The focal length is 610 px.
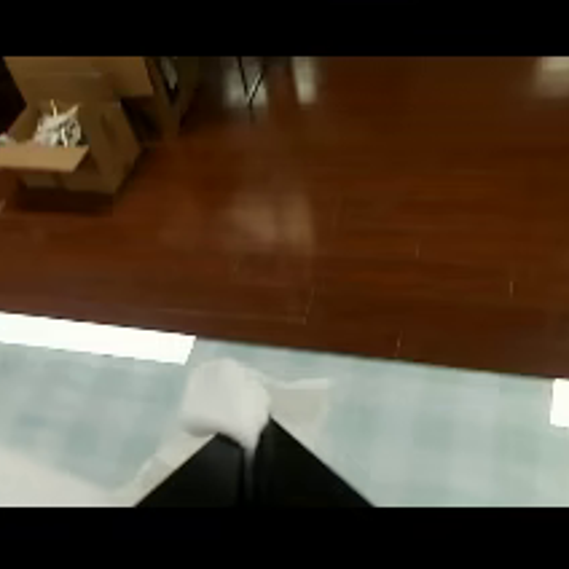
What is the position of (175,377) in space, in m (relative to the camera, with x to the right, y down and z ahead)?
(-0.131, 0.112, 0.730)

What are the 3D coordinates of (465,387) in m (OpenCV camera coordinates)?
(0.189, 0.108, 0.652)

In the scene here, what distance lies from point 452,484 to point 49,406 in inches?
18.61

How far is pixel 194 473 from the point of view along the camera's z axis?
0.145 metres

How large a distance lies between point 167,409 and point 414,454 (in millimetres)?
281

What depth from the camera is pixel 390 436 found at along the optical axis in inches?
24.80

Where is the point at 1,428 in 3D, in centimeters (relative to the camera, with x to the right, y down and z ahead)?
(-34.6, 17.5, 72.6)

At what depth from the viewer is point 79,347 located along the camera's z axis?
790mm

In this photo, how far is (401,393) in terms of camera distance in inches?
25.98

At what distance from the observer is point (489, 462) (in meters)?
0.598

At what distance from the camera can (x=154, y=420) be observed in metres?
0.697

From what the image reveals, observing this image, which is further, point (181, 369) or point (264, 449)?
point (181, 369)

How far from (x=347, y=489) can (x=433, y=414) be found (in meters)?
0.526

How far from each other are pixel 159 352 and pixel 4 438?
21.2 cm

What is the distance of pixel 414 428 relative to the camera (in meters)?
0.632

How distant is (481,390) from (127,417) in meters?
0.395

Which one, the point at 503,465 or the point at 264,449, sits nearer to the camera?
the point at 264,449

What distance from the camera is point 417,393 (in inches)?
25.86

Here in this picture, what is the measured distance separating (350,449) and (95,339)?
37.0 cm

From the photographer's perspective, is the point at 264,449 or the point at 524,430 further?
the point at 524,430

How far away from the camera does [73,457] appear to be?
2.239 feet
